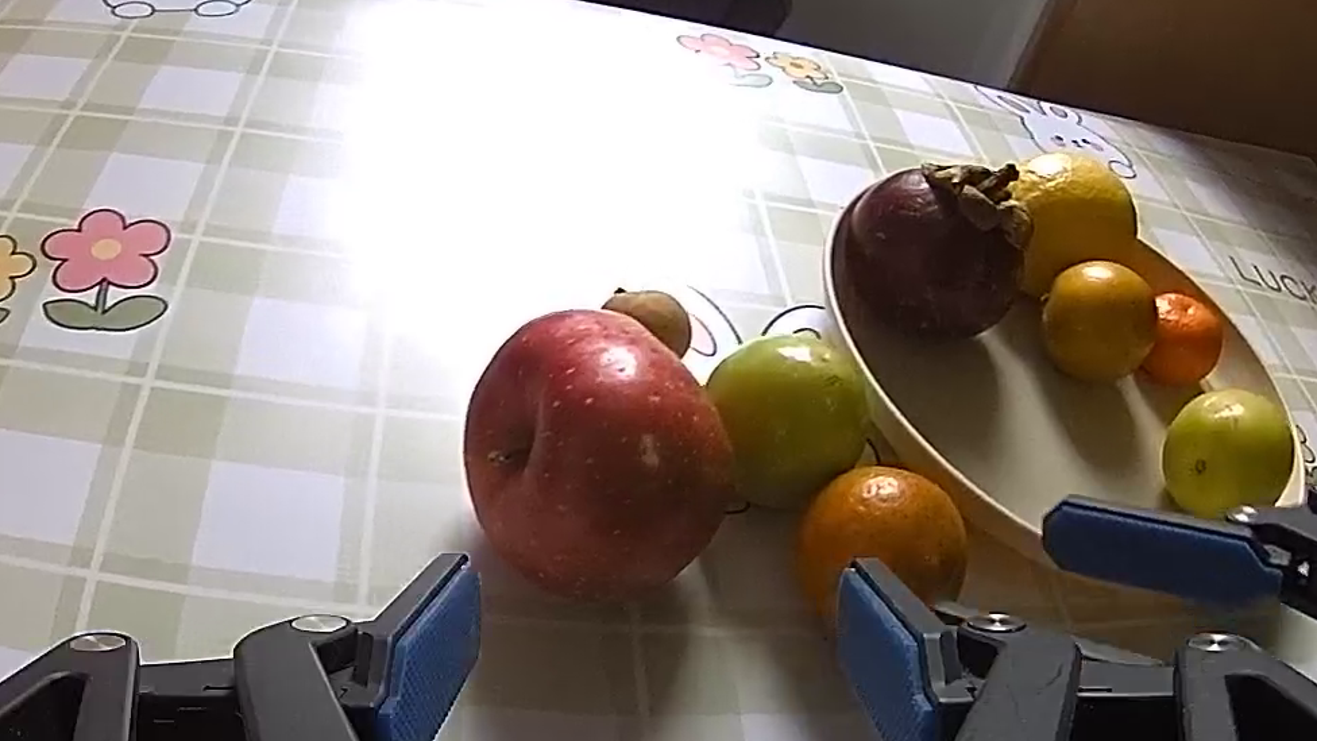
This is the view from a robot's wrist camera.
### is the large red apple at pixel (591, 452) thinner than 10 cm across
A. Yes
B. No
A

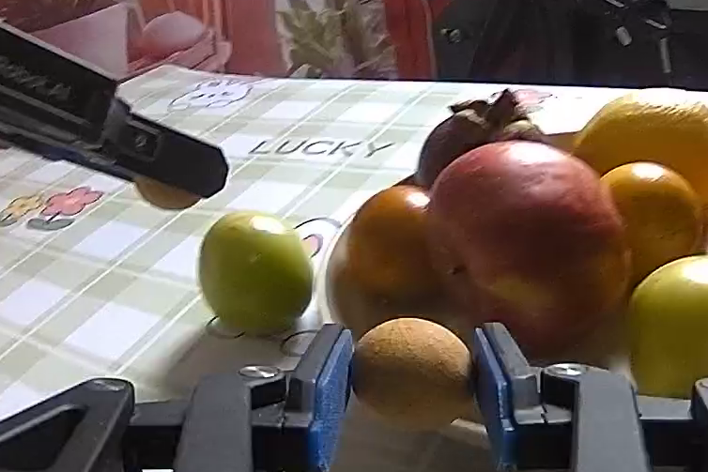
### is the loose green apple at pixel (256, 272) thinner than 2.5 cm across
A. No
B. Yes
A

